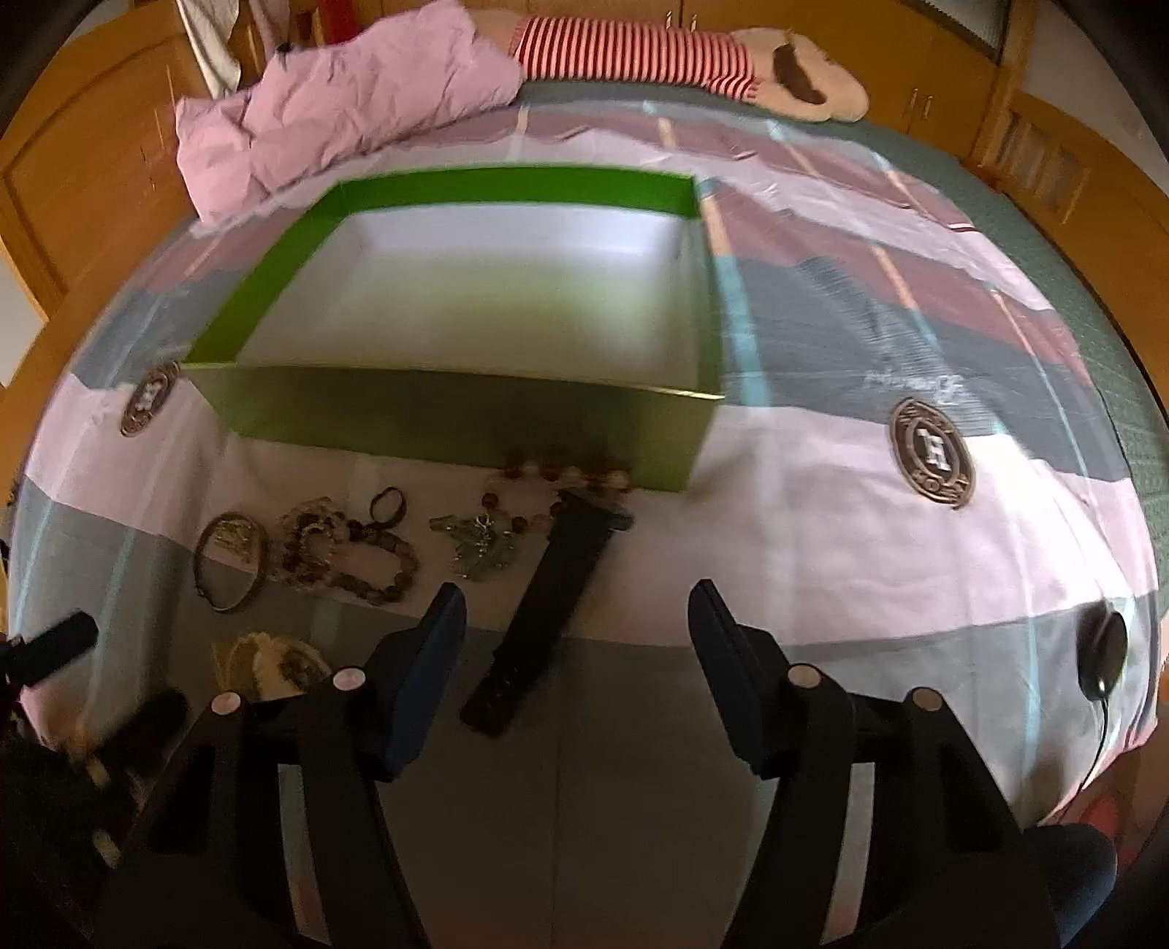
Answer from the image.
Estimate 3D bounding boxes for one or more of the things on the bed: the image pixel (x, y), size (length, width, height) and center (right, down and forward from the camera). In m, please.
1. black strap: [579, 534], [0.103, 0.027, 0.024], [-0.019, 0.057, 0.173] m
2. green box: [489, 317], [0.287, 0.214, 0.071], [-0.078, -0.114, 0.239] m

